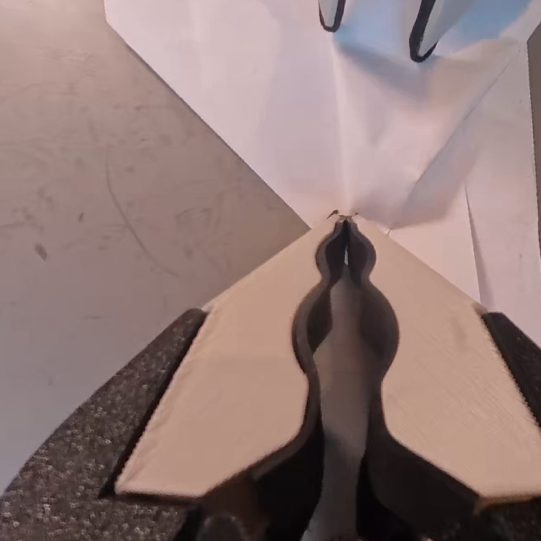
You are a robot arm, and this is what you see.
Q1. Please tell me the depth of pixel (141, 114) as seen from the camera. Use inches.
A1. 6.6 inches or so.

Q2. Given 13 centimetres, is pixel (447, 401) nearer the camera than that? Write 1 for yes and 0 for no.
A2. 1

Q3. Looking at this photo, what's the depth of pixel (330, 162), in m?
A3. Depth: 0.155 metres.

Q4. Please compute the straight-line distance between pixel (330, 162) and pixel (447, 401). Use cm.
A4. About 10.0 centimetres apart.

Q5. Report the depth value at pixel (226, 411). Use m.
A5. Approximately 0.078 metres.

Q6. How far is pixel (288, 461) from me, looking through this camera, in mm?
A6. I'd say 68 millimetres.

